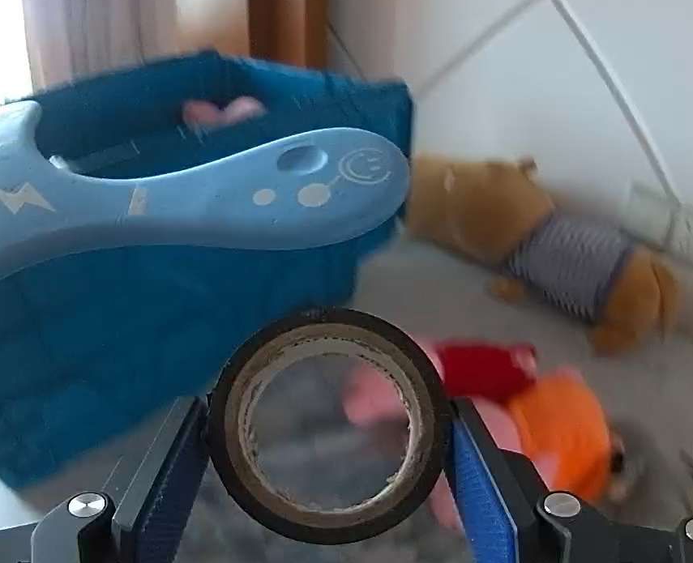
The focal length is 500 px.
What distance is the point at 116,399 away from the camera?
0.396 meters

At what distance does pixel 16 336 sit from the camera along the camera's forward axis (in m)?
0.301

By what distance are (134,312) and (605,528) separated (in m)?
0.368

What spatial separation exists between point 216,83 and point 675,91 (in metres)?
0.697

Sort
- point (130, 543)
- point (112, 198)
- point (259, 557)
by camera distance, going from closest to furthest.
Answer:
1. point (130, 543)
2. point (112, 198)
3. point (259, 557)

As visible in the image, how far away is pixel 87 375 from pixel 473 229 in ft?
1.810

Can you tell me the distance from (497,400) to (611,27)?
1.777 ft

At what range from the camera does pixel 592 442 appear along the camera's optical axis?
40.3cm

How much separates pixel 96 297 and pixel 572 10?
0.710 metres

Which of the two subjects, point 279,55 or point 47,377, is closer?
point 47,377

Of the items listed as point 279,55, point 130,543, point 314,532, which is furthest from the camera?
point 279,55

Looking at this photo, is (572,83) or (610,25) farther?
(572,83)

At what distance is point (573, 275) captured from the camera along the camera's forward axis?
0.620 m

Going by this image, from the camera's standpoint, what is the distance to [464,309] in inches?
26.73

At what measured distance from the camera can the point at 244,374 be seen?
0.114 metres

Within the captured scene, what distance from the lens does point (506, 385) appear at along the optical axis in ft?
1.494

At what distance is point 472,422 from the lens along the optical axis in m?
0.106

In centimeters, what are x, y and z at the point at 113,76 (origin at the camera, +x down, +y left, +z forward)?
(-29.7, 33.5, 62.1)

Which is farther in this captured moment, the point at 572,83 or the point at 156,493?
the point at 572,83

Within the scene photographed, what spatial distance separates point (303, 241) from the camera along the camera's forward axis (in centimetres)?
15.1

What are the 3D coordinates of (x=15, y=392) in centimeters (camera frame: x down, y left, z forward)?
(8.7, 25.3, 31.7)

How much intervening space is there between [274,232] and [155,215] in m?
0.041

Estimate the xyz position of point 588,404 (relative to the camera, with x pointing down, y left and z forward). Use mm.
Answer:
(118, -234, 430)
